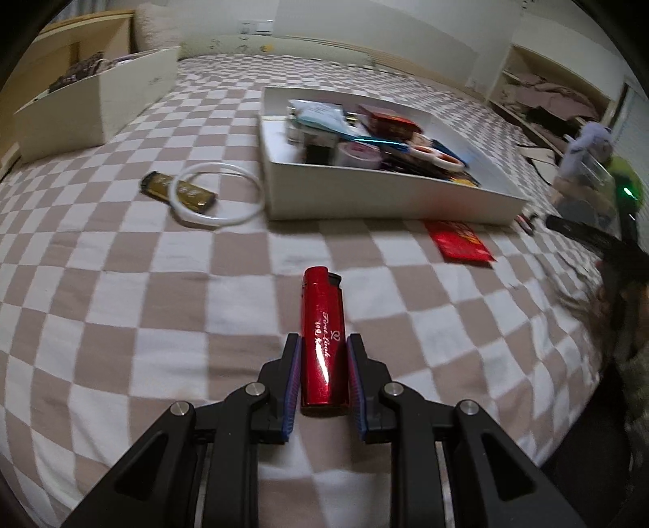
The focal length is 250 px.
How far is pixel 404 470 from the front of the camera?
43 millimetres

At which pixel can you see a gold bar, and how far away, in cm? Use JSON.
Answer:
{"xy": [177, 191], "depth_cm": 16.3}

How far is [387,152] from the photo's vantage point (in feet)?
0.68

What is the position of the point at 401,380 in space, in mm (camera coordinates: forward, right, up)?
(120, 42, -54)

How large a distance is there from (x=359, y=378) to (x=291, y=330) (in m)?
0.05

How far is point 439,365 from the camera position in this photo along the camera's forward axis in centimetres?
12.8

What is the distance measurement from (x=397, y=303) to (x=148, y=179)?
22.3cm

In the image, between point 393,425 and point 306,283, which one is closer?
point 393,425

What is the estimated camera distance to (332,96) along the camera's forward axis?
1.048ft

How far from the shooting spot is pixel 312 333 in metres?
0.12

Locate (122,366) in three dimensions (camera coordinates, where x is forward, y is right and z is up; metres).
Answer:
(0.088, -0.098, -0.043)

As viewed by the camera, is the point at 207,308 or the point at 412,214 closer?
the point at 207,308

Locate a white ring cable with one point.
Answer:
(216, 194)

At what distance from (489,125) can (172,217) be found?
3.865ft

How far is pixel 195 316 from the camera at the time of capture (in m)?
0.12

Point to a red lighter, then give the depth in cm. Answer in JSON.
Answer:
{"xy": [322, 337], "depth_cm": 11.3}

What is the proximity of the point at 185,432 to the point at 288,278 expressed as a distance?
107mm

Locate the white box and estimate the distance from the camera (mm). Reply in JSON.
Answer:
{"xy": [405, 201], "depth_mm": 190}

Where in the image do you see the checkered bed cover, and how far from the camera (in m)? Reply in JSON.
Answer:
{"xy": [121, 305], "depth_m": 0.107}

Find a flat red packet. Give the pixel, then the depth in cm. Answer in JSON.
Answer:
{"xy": [458, 239], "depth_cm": 20.4}

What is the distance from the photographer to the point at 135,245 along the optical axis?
13.4cm

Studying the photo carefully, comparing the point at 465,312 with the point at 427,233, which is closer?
the point at 465,312

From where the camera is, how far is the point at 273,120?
307 mm
